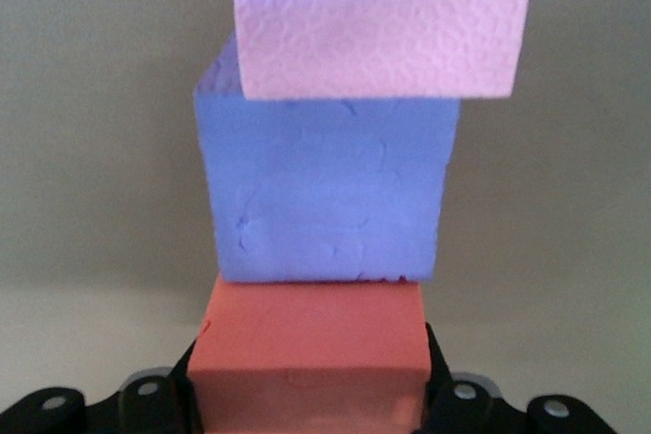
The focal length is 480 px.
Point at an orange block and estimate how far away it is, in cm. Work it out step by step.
Location: (310, 363)
Edge pixels: (189, 374), (429, 374)
Apparent size = 429 - 189 = 240 px
Real size ≈ 6.0 cm
Distance = focal length × real size / apparent size = 480 × 6.0 / 240 = 12.0 cm
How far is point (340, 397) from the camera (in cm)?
12.0
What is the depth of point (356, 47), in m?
0.10
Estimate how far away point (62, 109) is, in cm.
17.0
